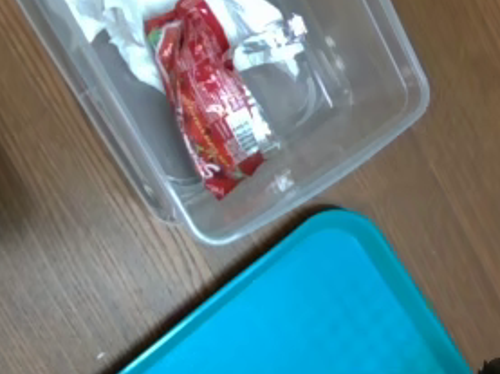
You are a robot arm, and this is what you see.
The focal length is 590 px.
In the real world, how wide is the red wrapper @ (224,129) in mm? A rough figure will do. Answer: 49 millimeters.
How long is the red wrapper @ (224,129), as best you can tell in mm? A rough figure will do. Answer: 123 millimeters.
